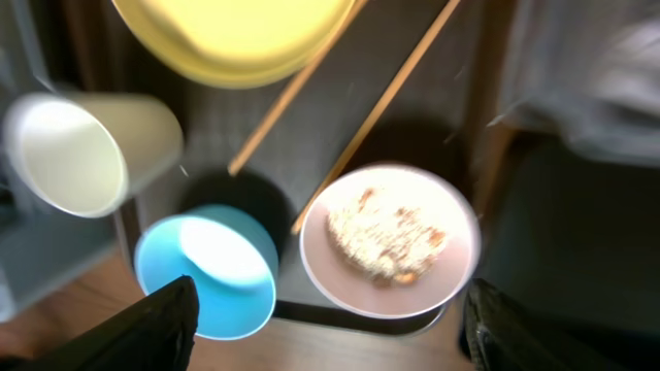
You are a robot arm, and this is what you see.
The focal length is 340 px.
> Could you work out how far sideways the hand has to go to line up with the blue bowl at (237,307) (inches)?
3.3 inches left.
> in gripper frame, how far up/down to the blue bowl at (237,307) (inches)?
6.4 inches down.
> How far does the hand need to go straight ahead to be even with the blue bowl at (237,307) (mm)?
Roughly 163 millimetres.
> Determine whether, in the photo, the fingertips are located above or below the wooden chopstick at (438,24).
Below.
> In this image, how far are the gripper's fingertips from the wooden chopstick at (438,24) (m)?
Roughly 0.200 metres.
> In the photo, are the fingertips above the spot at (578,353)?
Yes.
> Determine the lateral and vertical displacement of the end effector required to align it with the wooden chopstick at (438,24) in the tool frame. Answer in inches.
2.8 inches right, 3.0 inches up.
